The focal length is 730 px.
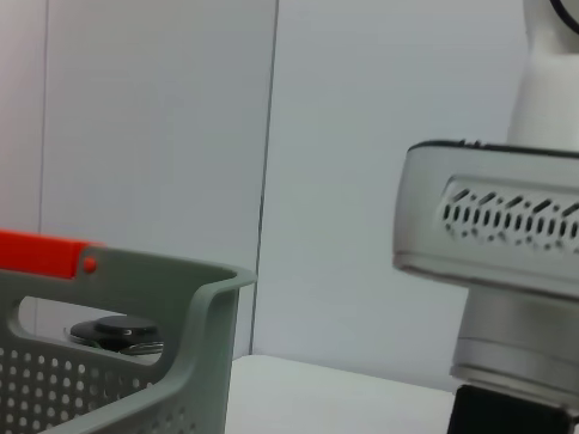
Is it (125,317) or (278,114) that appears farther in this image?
(278,114)

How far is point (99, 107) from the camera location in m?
0.613

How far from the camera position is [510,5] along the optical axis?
799mm

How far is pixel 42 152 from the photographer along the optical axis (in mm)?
561

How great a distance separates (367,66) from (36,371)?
55.0 cm

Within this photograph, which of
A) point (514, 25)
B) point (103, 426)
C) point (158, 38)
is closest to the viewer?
point (103, 426)

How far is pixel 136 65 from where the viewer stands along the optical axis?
652 mm

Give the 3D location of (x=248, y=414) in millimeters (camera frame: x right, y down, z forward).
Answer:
(-40, 191, 696)

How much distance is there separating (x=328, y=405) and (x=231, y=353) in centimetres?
42.3

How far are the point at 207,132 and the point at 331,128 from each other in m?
0.170

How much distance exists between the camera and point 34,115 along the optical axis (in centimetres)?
54.8

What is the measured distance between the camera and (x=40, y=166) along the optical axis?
559mm

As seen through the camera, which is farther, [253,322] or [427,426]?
[253,322]

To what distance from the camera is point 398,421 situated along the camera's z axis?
71.3 centimetres

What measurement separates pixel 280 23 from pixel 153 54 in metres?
0.252

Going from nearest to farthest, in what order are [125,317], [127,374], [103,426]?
1. [103,426]
2. [127,374]
3. [125,317]

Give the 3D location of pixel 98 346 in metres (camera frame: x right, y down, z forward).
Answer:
(-0.133, 0.091, 0.505)

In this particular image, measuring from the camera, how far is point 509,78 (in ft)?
2.638

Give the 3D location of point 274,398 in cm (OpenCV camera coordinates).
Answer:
(-1.5, 18.8, 74.8)

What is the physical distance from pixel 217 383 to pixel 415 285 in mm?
550

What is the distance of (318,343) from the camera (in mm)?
896

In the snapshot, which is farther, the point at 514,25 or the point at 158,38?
the point at 514,25

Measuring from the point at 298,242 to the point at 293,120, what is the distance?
0.149 m
